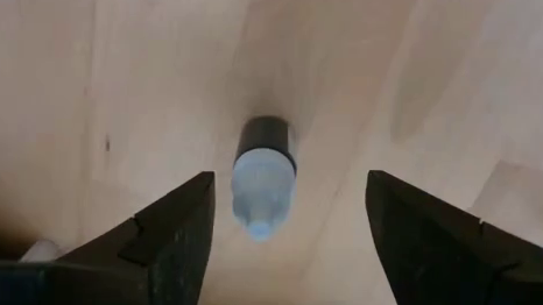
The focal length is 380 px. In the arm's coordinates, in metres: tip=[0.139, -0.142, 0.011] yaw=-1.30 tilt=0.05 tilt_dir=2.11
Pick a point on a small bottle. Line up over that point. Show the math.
Small bottle: pixel (262, 181)
Going straight down, the gripper lands at: (279, 188)
Offset right in the image ~ -0.005 m
Offset up in the image ~ 0.009 m
Image right, in the arm's axes = (cos(yaw), sin(yaw)) = (cos(-1.30), sin(-1.30)) = (0.267, -0.964)
Image up, in the arm's axes = (-sin(yaw), cos(yaw)) = (0.964, 0.267)
Move = offset right * image right + offset up * image up = -0.005 * (0.267, -0.964) + 0.009 * (0.964, 0.267) = (0.007, 0.007) m
Goal = tip + move = (0.139, -0.142) + (0.007, 0.007) = (0.146, -0.135) m
Length of the move = sqrt(0.007**2 + 0.007**2) = 0.010 m
Already lined up (within 0.02 m)? 0.010 < 0.02, so yes
